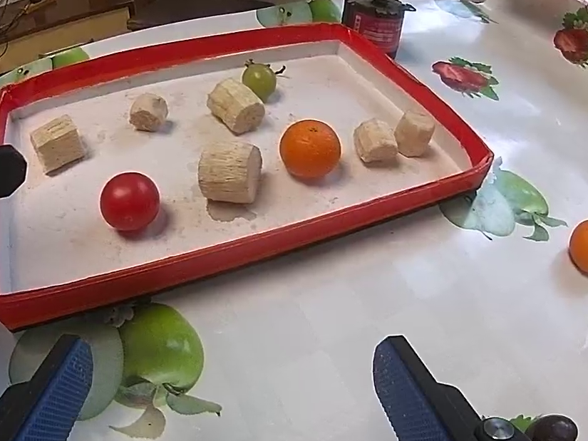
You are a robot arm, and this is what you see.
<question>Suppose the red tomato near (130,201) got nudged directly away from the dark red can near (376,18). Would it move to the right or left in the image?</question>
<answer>left</answer>
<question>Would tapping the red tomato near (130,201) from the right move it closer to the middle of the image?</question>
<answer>no</answer>
